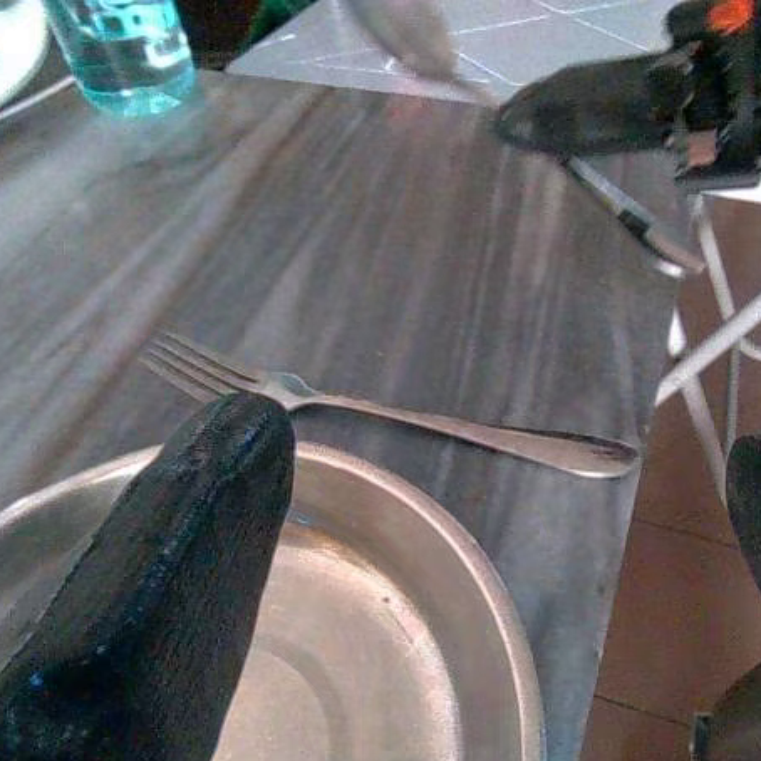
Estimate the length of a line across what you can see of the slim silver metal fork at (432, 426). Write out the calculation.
Physical size ≈ 18.5 cm
Endpoints: (141, 356), (625, 473)
Apparent size = √((625 - 141)² + (473 - 356)²) = 498 px
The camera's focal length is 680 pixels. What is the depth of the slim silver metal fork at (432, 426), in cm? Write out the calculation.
Depth = focal length · physical size / apparent size = 680 · 18.5 / 498 = 25.3 cm
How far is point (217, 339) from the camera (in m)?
0.267
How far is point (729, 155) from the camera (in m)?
0.222
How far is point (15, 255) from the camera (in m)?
0.308
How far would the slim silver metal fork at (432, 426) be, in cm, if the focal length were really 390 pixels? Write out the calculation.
Depth = focal length · physical size / apparent size = 390 · 18.5 / 498 = 14.5 cm
